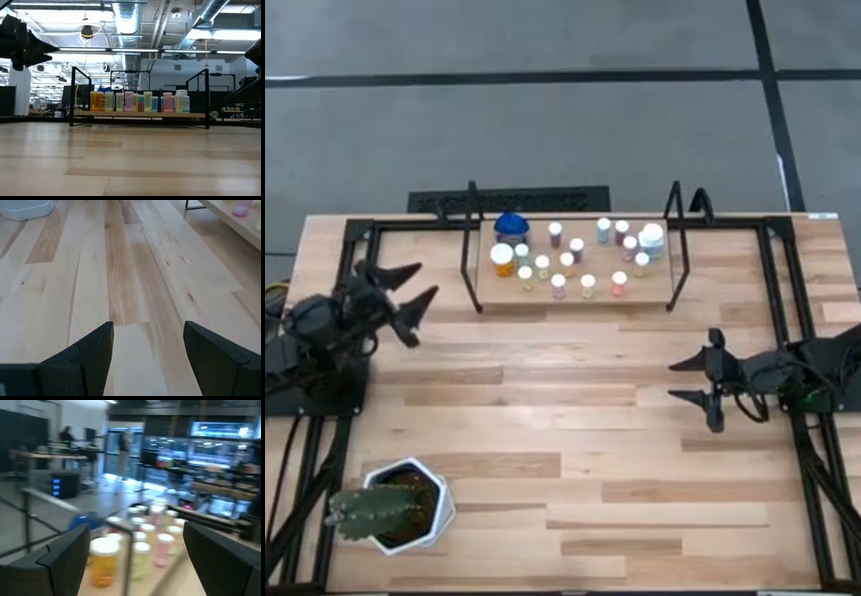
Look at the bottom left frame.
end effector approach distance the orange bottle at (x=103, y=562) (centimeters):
12
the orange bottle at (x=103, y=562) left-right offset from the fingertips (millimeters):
37 to the left
